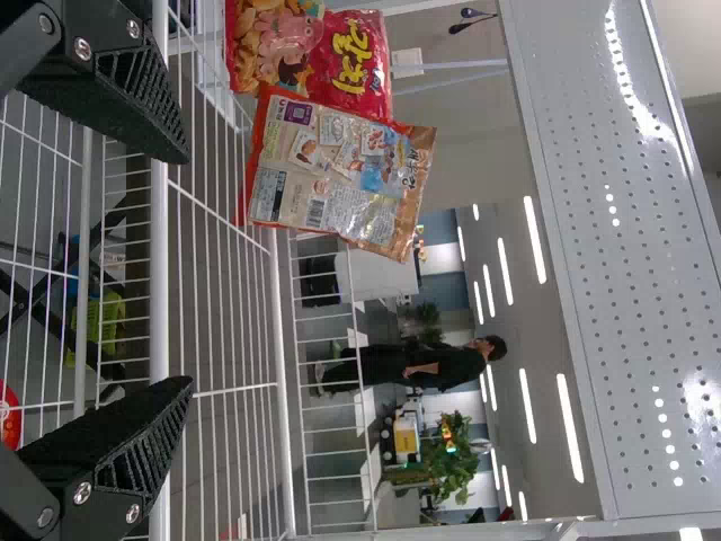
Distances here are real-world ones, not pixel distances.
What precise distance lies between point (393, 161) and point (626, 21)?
14.58 inches

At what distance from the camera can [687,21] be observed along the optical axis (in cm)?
157.9

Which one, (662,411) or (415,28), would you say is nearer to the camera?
(662,411)

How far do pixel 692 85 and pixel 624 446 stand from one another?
1.590 meters

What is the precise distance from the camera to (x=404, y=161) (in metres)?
0.541

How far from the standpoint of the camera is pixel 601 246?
1.717ft

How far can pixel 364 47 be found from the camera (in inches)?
21.89

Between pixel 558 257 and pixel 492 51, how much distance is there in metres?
1.451

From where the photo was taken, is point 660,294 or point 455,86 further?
point 455,86

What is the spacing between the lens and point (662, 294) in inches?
19.83

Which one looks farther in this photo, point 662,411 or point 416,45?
point 416,45

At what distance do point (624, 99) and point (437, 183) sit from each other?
58.20 inches

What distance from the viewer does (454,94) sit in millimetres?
1677

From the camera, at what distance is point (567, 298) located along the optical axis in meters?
0.514

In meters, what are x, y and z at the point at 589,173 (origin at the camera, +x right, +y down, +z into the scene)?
(0.275, -0.117, 0.542)

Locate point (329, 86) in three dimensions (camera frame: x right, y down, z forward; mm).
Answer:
(-44, -223, 543)

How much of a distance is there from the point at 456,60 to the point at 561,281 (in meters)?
1.454

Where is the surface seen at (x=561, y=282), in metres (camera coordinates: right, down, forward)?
(0.230, 0.017, 0.518)

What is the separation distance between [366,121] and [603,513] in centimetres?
50.5

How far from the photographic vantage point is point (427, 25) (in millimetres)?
1771

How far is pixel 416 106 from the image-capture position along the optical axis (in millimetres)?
1693
